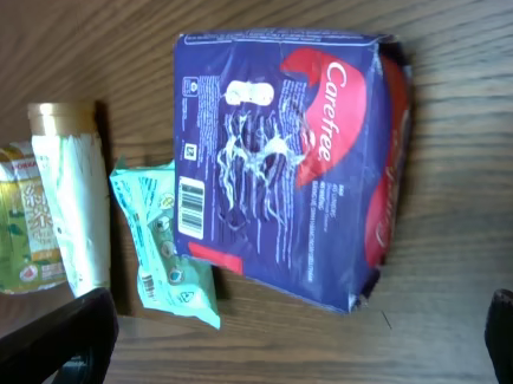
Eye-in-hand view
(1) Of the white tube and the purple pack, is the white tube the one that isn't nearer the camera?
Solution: yes
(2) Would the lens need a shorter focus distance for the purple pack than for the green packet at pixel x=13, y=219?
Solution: yes
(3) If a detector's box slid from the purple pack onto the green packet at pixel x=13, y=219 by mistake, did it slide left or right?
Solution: left
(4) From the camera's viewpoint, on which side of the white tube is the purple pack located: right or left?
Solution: right
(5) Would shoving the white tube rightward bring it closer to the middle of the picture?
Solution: yes
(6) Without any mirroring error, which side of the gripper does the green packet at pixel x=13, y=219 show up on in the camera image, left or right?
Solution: left
